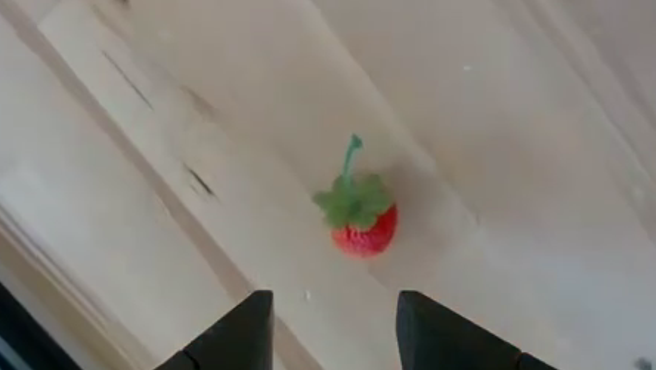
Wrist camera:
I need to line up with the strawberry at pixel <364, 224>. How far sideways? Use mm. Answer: Looks like 13mm right.
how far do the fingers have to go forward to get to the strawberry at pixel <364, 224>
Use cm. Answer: Approximately 6.8cm.
